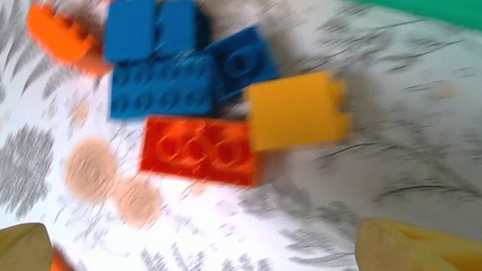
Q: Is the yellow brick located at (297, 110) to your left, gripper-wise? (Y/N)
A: N
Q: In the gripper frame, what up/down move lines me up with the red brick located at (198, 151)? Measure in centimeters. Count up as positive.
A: -2.9
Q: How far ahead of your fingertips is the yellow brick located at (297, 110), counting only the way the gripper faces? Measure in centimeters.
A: 7.4
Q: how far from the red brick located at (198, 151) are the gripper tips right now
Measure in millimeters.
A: 92
